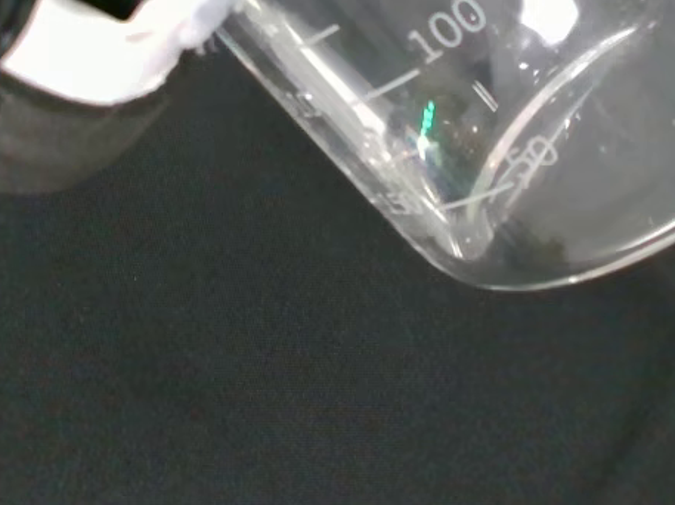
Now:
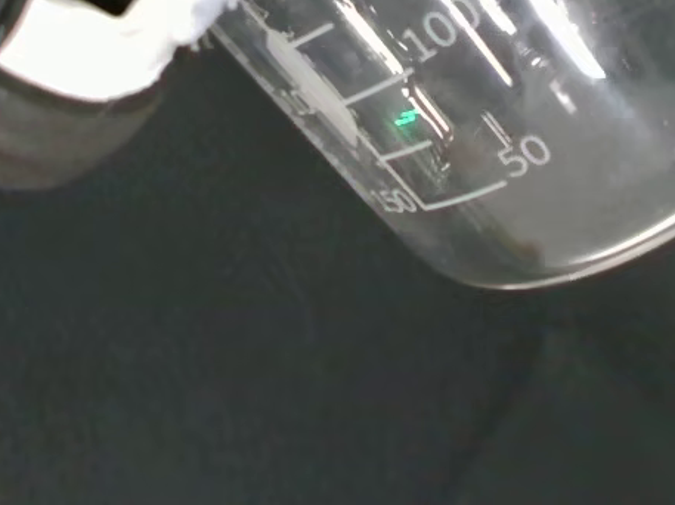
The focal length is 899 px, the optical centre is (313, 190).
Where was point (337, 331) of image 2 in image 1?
[438, 396]
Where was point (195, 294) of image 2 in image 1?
[279, 357]
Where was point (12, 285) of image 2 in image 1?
[87, 350]
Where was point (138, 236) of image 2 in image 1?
[215, 296]
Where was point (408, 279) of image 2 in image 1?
[515, 337]
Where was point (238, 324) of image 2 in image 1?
[327, 388]
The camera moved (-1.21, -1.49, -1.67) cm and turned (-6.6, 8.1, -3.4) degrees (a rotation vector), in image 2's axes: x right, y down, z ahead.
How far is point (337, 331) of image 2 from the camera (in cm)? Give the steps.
Same point in image 1: (438, 396)
Lens distortion: small
Without the rotation = (438, 396) rotated by (6.6, -8.1, 3.4) degrees = (300, 291)
Shift in y = 291 - 331 = -40 px
Pixels from centre = 291 - 190 = 101 px
Depth = (focal length * move down - pixels from centre * move ahead) / shift = (899 * (-1.49) - 101 * (-1.67)) / (-40) = (-1339.51 - (-168.67)) / (-40) = -1170.84 / (-40) = 29.3 cm
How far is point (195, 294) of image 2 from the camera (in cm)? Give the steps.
Same point in image 1: (279, 357)
Lens distortion: small
Without the rotation = (279, 357) rotated by (6.6, -8.1, 3.4) degrees = (145, 247)
Shift in x = 145 - 195 = -50 px
Pixels from centre = 145 - 313 = -168 px
Depth = (focal length * move right - pixels from centre * move ahead) / shift = (899 * (-1.21) - (-168) * (-1.67)) / (-50) = (-1087.79 - 280.56) / (-50) = -1368.35 / (-50) = 27.4 cm
